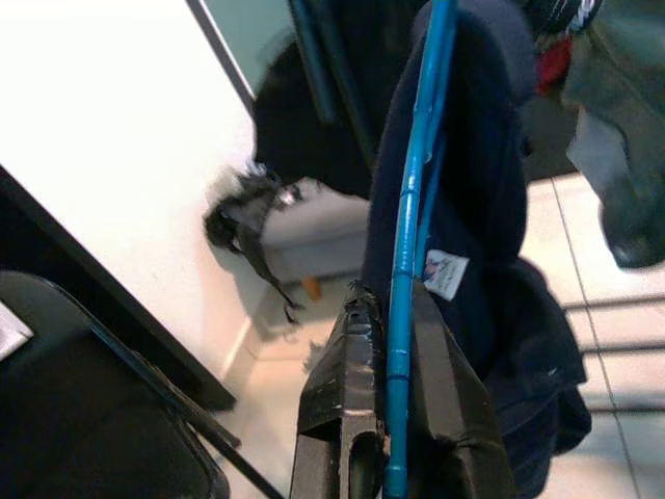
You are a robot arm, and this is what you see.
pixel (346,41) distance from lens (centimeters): 35.9
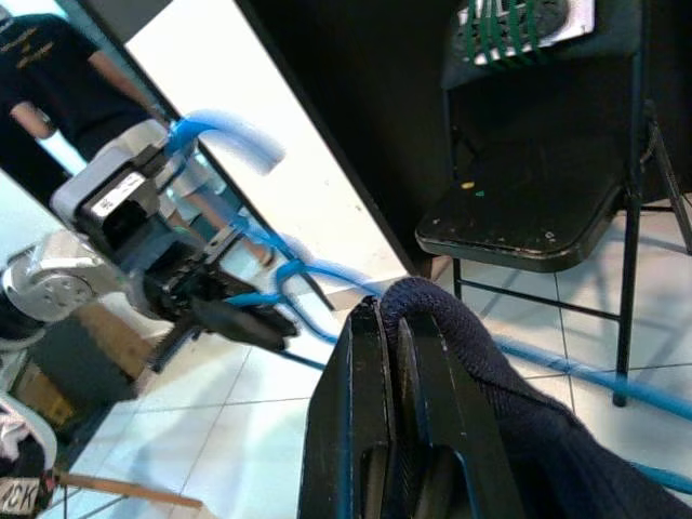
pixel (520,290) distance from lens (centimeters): 104.8
